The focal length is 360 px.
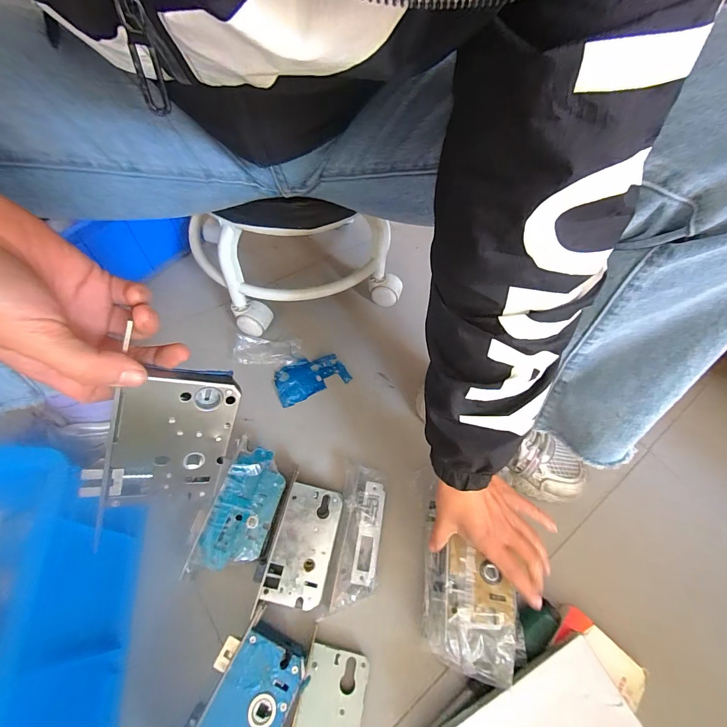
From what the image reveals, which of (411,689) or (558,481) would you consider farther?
(558,481)

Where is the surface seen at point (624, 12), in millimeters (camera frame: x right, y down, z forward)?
(91, -122, 125)

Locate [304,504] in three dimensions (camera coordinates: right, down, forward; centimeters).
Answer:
(-7.2, 17.0, 43.5)

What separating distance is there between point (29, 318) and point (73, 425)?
0.304 metres

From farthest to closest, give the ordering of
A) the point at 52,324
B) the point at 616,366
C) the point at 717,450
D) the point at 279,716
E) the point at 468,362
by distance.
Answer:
the point at 717,450, the point at 279,716, the point at 616,366, the point at 468,362, the point at 52,324

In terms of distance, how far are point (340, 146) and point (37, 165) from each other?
22.9 cm

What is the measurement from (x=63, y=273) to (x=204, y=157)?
0.622 ft

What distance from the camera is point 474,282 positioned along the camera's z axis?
22.4 cm

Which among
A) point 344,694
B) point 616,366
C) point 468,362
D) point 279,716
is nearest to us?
point 468,362

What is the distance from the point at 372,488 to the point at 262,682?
0.704ft

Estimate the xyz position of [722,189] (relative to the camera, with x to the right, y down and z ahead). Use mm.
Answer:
(173, -84, 173)

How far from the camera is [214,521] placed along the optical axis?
0.413 m

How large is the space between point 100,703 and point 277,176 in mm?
529

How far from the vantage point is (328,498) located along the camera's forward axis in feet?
1.447

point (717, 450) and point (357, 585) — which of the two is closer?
point (357, 585)

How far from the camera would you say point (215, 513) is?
0.416 m

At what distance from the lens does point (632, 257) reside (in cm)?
21.6

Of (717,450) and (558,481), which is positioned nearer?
(558,481)

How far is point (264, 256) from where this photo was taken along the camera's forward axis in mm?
751

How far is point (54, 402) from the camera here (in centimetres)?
36.0

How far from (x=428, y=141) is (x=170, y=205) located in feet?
0.811

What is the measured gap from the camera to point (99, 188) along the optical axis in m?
0.292

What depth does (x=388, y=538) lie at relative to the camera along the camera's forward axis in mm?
453
